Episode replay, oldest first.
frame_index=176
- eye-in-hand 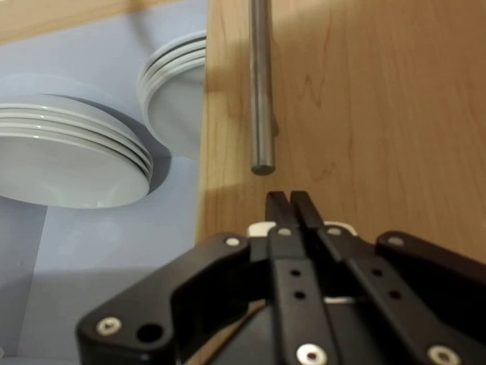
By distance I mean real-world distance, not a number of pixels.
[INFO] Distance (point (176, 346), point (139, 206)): 51 cm.
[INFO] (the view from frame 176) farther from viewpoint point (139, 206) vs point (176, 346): Point (139, 206).
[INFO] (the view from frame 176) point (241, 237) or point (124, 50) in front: Point (241, 237).
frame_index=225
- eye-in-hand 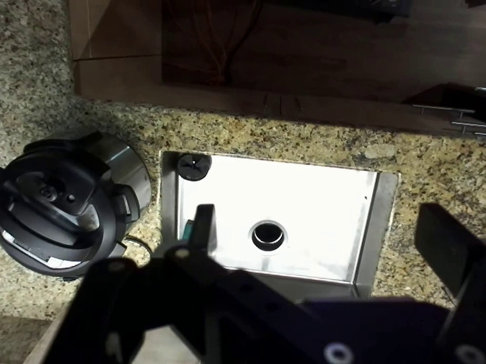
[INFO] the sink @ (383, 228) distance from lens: 85 cm.
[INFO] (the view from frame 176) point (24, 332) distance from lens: 56 cm.
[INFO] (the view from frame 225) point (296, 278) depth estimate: 107 cm.
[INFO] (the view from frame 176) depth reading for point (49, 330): 55 cm.
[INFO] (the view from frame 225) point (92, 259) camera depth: 64 cm.
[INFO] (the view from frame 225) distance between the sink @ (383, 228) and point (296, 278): 32 cm.
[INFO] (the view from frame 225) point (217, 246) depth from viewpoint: 107 cm.
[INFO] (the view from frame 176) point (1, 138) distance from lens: 38 cm.
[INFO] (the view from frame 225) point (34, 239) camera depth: 61 cm.
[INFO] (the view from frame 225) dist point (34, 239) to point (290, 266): 68 cm.
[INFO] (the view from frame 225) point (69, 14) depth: 76 cm.
